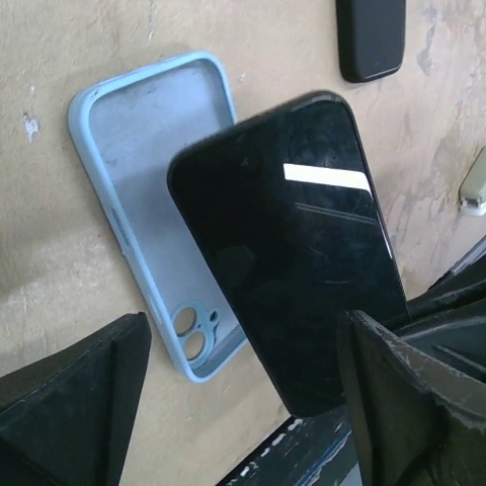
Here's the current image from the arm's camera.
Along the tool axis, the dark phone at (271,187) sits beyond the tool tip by 0.042 m.
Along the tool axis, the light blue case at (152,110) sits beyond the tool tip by 0.083 m.
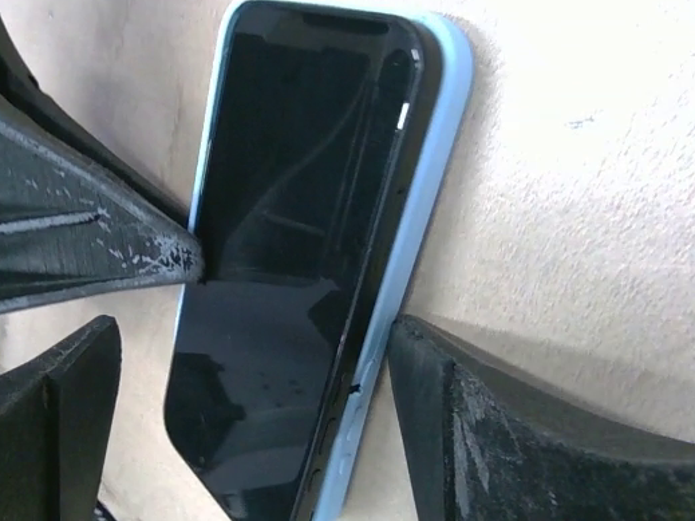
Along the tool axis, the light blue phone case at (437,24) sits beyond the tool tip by 0.032 m.
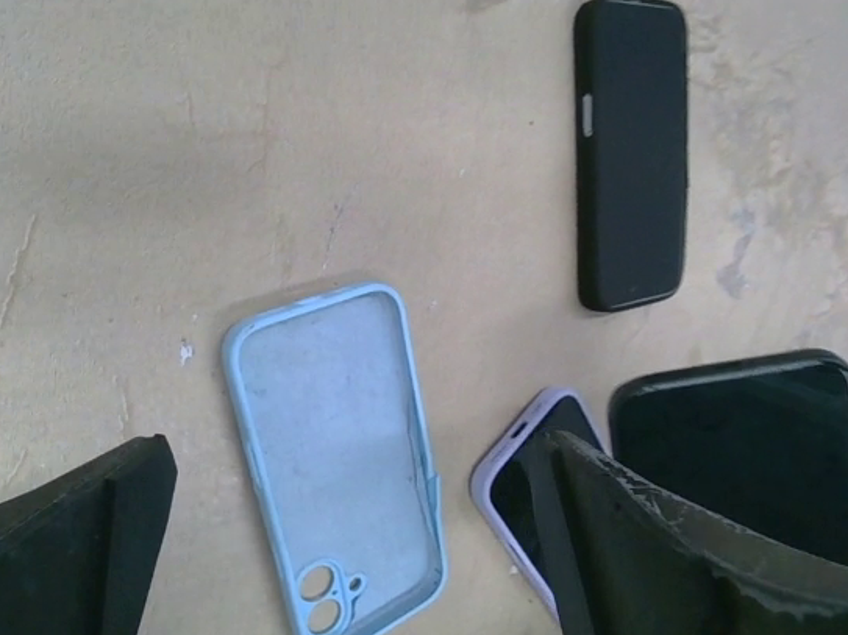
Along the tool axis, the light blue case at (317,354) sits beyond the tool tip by 0.089 m.
